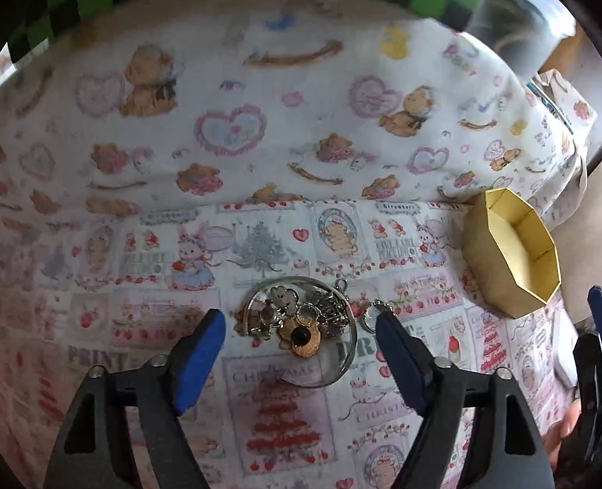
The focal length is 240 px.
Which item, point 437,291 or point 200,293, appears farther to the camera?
point 437,291

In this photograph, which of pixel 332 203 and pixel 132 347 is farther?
pixel 332 203

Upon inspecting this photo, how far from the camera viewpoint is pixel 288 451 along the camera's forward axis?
0.094 m

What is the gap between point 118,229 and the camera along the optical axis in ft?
0.438

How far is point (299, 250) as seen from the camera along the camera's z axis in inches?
5.97

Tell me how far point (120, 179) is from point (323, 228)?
5.42 inches

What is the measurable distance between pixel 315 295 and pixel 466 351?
0.412ft

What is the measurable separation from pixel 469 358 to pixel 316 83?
0.203m

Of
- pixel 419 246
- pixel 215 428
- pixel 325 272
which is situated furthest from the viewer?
pixel 419 246

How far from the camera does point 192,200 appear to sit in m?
0.148

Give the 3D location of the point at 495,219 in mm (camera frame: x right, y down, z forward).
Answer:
(216, -28, 199)

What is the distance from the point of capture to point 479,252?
0.157 m

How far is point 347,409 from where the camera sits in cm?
11.0

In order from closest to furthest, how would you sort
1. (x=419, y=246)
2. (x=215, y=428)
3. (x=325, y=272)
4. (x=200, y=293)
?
(x=215, y=428)
(x=200, y=293)
(x=325, y=272)
(x=419, y=246)

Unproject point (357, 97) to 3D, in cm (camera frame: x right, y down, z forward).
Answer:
(2.8, -7.2, 9.9)

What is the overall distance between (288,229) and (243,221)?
31 mm

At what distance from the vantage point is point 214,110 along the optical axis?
0.094 meters

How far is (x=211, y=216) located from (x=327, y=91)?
0.105 m

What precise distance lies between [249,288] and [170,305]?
49mm

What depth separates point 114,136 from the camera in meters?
0.085

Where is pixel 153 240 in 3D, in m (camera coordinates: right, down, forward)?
(-0.096, -0.003, 0.135)

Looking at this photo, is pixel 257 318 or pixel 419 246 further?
pixel 419 246

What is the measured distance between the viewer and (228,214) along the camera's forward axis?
15.4cm
